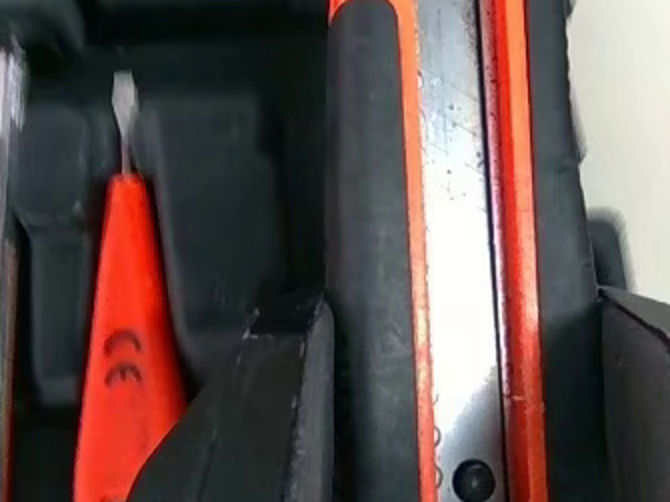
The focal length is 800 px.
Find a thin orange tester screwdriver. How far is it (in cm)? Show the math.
Location: (133, 395)
Opposite edges: (90, 348), (174, 357)
Size in pixels = sqrt((174 - 90)^2 + (357 - 348)^2) = 84 px
Actual size ≈ 1.2 cm
Depth = focal length * actual size / size in pixels = 800 * 1.2 / 84 = 11.4 cm
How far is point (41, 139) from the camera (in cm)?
12.6
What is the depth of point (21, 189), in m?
0.12
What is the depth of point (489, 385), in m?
0.10
